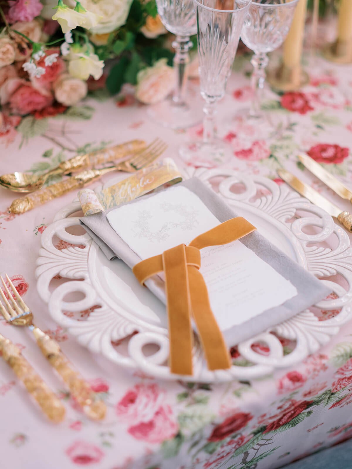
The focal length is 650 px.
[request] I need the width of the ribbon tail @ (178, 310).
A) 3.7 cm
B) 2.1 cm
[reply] B)
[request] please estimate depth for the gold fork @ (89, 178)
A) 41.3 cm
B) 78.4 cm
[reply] B)
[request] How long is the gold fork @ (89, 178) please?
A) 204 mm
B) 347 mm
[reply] A)
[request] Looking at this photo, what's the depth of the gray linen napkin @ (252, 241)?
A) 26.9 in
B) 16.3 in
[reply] A)
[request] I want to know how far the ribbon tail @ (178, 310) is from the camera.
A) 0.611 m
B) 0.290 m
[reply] A)
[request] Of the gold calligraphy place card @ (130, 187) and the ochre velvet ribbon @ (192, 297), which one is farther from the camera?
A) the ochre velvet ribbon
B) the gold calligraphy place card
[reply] B)
